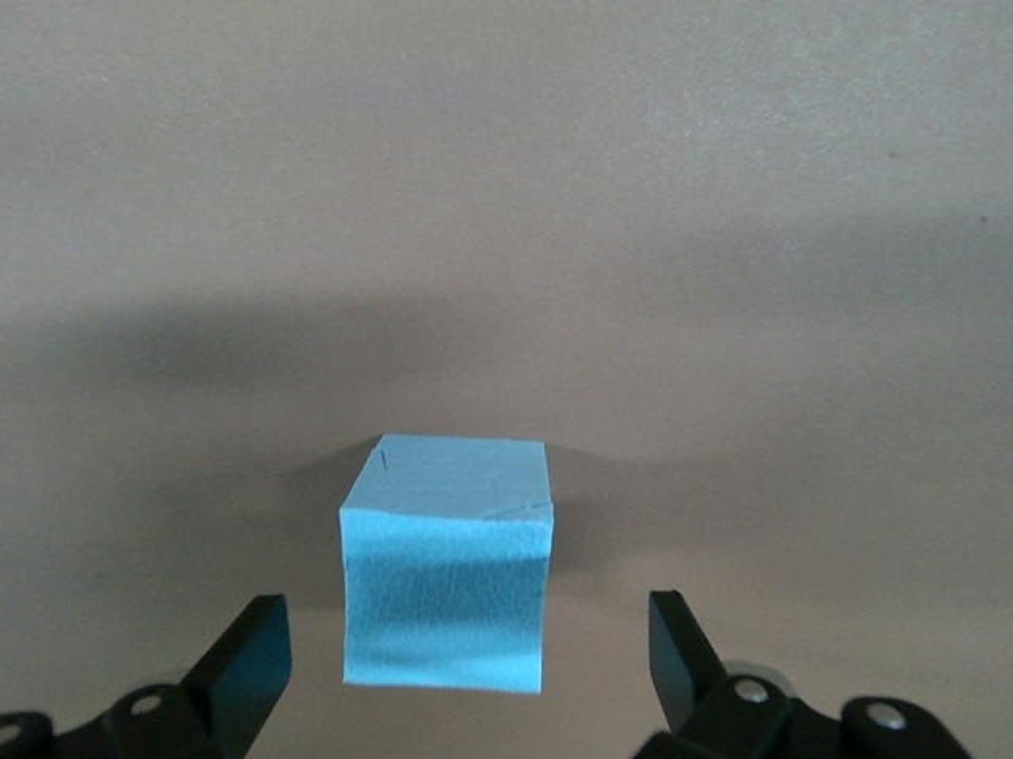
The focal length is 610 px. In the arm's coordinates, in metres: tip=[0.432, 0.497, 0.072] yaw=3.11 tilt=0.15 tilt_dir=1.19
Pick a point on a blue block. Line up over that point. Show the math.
Blue block: pixel (448, 571)
Going straight down, the gripper lands at: (471, 599)
Offset right in the image ~ -0.006 m
Offset up in the image ~ 0.009 m
Image right, in the arm's axes = (cos(yaw), sin(yaw)) = (cos(3.11), sin(3.11)) = (-1.000, 0.032)
Image up, in the arm's axes = (-sin(yaw), cos(yaw)) = (-0.032, -1.000)
Move = offset right * image right + offset up * image up = -0.006 * (-1.000, 0.032) + 0.009 * (-0.032, -1.000) = (0.006, -0.009) m
Target = tip + move = (0.432, 0.497) + (0.006, -0.009) = (0.438, 0.488) m
Length of the move = sqrt(0.006**2 + (-0.009)**2) = 0.011 m
Lined up already (within 0.02 m)? 0.011 < 0.02, so yes
